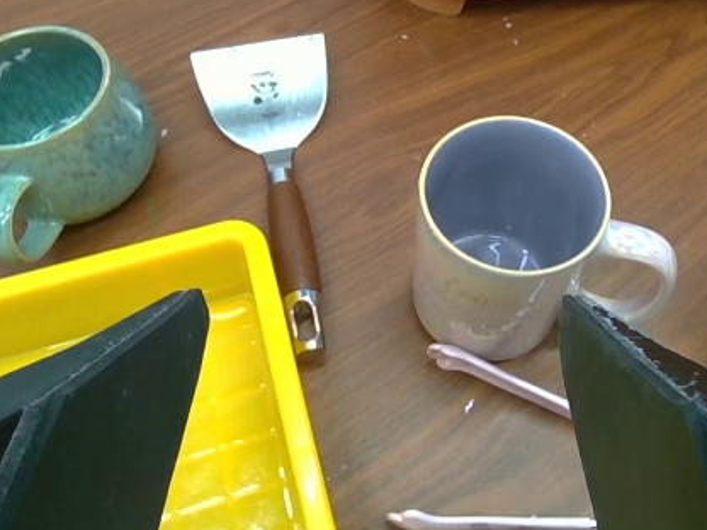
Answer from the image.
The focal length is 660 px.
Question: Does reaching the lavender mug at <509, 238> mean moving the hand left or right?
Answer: Right!

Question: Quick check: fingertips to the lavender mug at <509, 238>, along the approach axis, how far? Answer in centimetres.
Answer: Roughly 16.3cm ahead of the tips.

